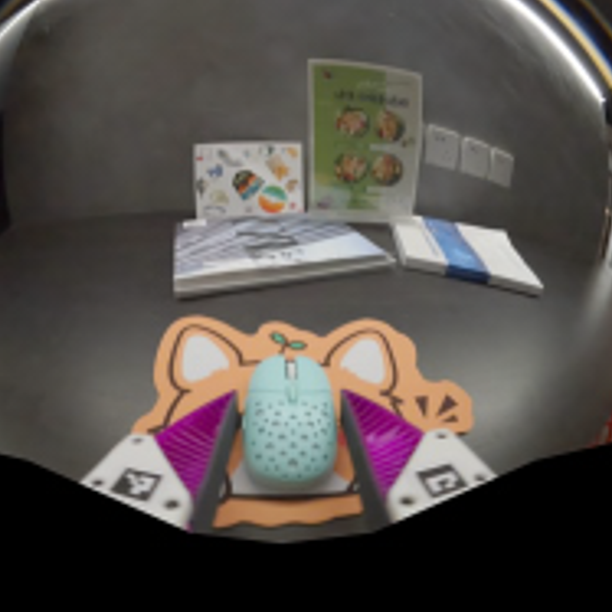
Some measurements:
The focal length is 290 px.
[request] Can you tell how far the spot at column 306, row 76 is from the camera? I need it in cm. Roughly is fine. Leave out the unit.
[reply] 42
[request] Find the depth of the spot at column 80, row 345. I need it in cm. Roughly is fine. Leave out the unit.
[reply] 22
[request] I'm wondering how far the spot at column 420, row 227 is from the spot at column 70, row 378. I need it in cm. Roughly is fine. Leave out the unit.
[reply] 59
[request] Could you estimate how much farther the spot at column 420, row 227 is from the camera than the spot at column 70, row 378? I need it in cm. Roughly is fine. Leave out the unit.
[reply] 33
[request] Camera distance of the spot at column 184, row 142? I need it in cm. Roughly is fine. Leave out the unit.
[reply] 47
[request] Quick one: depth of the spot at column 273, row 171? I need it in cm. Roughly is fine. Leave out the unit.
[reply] 50
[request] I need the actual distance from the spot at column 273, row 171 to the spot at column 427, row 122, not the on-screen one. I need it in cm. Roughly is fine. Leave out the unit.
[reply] 36
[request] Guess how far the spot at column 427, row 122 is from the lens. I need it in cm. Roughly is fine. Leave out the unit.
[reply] 48
